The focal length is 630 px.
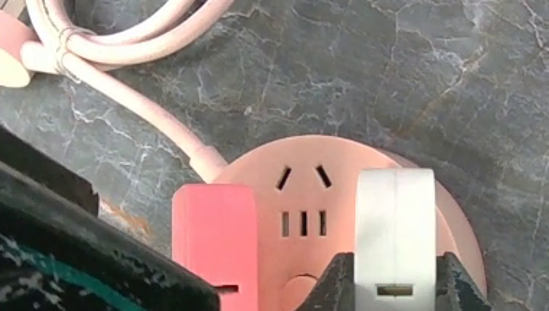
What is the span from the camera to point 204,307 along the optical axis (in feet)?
0.381

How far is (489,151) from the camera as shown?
0.636 ft

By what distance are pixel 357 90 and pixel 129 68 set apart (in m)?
0.102

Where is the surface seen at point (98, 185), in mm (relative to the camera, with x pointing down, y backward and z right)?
(13, -273, -69)

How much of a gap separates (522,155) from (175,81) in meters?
0.139

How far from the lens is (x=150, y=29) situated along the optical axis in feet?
0.803

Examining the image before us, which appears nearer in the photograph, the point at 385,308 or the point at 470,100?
the point at 385,308

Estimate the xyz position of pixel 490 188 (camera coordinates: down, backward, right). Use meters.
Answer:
(0.010, -0.192, 0.069)

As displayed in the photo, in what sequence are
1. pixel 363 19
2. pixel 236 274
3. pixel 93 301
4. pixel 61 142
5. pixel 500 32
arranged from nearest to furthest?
1. pixel 93 301
2. pixel 236 274
3. pixel 500 32
4. pixel 363 19
5. pixel 61 142

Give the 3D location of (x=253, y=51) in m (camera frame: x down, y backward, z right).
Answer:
(-0.039, -0.244, -0.007)

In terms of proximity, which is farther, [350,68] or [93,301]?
[350,68]

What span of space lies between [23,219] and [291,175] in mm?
109

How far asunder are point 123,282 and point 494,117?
134mm

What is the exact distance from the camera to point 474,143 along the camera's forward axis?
0.645 ft

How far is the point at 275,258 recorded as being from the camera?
18.6 cm

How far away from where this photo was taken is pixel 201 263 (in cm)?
17.6

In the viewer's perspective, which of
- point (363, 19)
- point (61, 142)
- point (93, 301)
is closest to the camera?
point (93, 301)

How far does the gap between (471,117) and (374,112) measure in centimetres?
3.4

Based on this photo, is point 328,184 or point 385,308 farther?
point 328,184

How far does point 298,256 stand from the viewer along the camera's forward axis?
18.4cm

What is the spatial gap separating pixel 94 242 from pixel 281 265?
0.091 metres

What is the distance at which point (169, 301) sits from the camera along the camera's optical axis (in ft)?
0.365

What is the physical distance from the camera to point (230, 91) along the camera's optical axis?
0.247 m
